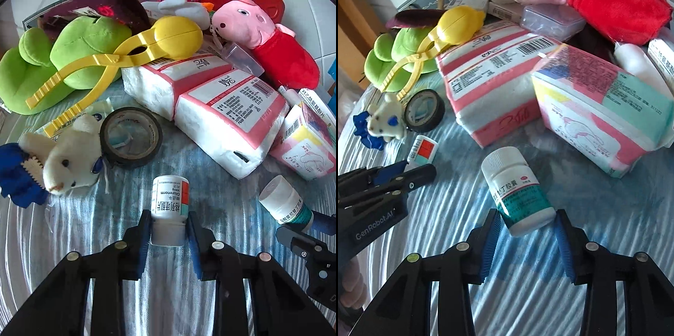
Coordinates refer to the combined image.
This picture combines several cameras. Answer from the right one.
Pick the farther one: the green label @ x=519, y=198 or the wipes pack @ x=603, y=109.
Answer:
the green label
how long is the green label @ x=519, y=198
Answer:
3.0cm
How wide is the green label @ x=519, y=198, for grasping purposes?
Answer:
1.7cm
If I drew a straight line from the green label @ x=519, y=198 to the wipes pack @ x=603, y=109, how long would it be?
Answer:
6.9cm
